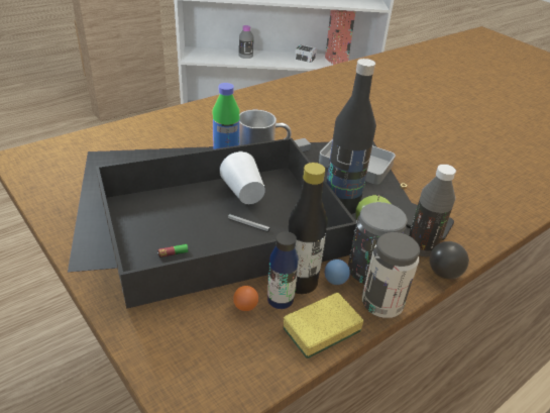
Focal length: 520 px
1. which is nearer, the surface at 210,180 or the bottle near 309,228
the bottle near 309,228
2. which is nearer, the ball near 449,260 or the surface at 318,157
the ball near 449,260
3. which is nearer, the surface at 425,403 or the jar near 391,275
the jar near 391,275
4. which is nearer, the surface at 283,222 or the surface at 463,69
the surface at 283,222
